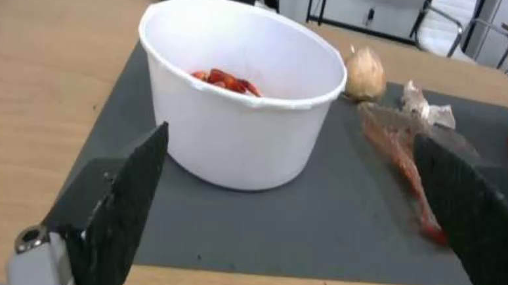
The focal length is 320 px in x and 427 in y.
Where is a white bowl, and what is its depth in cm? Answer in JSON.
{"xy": [237, 141], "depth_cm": 29.1}
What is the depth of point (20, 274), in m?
0.07
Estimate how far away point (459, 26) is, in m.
2.12
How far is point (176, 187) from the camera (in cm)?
31.5
